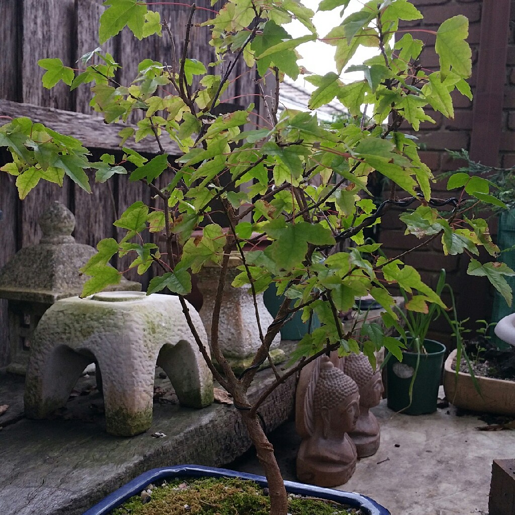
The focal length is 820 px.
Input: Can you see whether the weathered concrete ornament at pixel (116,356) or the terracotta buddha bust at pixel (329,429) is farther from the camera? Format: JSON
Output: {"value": "terracotta buddha bust"}
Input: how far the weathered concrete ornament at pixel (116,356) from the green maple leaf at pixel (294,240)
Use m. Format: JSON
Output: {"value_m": 0.50}
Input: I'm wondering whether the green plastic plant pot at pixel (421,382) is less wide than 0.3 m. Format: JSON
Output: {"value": true}
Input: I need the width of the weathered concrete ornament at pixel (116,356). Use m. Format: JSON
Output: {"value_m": 0.28}
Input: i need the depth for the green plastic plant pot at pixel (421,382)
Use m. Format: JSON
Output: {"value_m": 1.84}
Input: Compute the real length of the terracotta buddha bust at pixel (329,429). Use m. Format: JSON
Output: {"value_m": 0.21}
